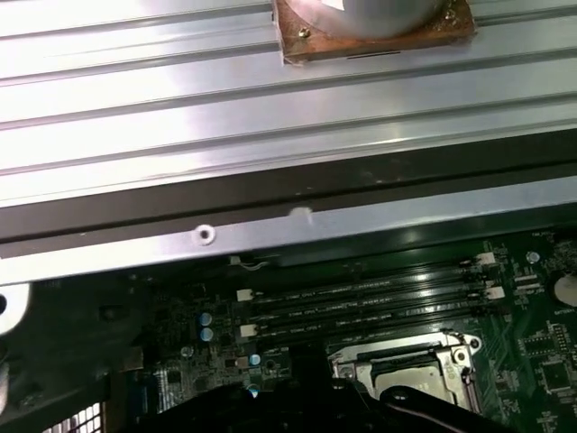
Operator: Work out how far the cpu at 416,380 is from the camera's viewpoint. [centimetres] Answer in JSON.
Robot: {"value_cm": 20.7}
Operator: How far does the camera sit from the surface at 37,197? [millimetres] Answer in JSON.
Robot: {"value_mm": 263}
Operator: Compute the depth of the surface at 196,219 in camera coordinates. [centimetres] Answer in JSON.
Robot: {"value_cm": 8.4}
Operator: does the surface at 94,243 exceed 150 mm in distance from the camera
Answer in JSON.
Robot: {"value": false}
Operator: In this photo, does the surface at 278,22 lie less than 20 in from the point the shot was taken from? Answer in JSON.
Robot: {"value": true}
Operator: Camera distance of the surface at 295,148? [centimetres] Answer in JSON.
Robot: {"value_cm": 27.0}
